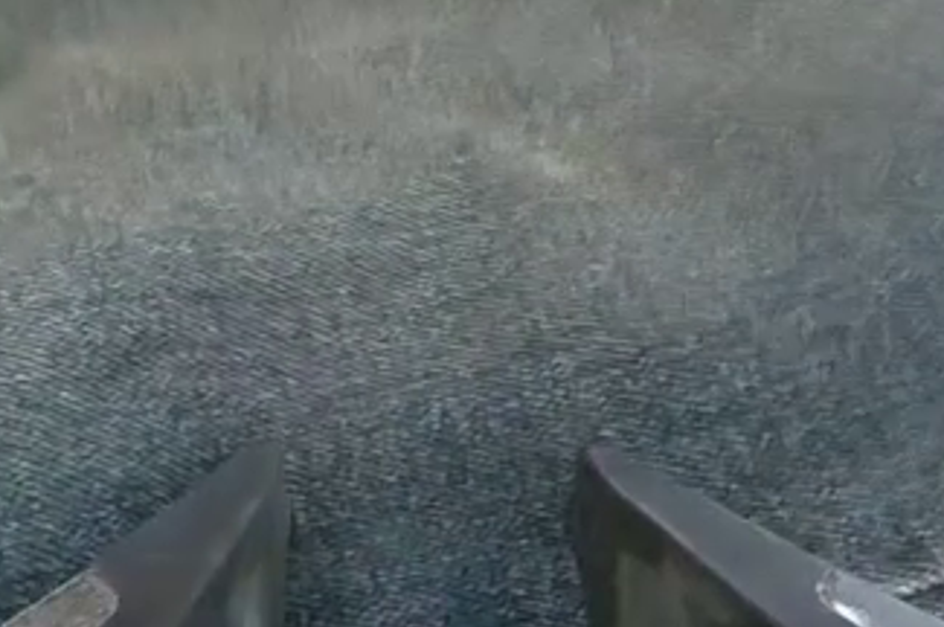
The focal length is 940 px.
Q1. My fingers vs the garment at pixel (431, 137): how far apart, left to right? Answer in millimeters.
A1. 3 mm to the right

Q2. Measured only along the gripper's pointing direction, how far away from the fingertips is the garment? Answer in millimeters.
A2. 44 mm

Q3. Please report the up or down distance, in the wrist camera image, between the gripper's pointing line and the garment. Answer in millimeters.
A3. 35 mm up

